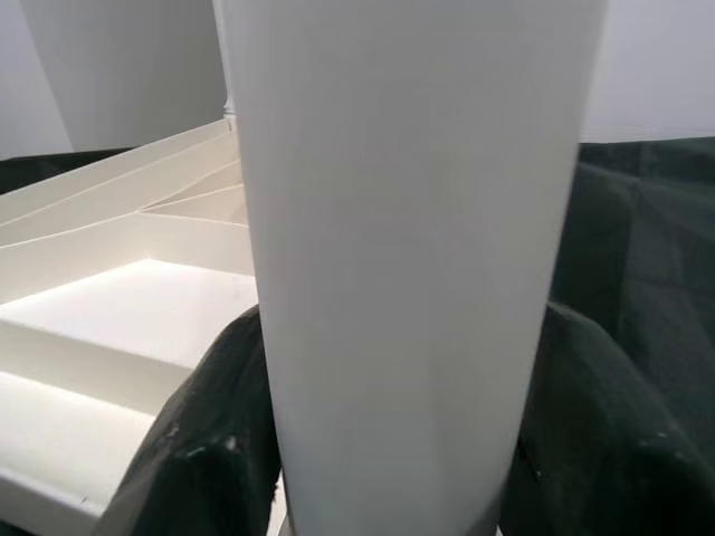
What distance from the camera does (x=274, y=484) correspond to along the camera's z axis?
0.064m

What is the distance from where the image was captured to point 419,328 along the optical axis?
0.055 m

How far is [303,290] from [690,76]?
47.7 centimetres

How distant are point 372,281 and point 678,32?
474 millimetres

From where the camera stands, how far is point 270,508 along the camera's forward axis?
0.064m

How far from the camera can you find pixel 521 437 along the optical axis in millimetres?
65

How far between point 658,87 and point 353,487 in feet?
1.571

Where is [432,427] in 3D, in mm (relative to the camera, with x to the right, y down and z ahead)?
(10, 21, 58)

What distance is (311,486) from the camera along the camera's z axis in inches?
2.53

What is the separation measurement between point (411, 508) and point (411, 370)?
0.022m

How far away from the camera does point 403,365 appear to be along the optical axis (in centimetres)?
5.6

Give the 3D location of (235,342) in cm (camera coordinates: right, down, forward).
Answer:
(-1.8, 1.2, 6.8)

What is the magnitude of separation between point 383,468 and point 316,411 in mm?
12

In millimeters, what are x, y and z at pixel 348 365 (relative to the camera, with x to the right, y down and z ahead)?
(-1, 13, 56)

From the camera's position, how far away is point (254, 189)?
5.7cm

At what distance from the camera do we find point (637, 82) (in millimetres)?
415

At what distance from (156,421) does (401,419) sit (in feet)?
0.107

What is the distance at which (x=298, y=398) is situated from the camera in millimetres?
60
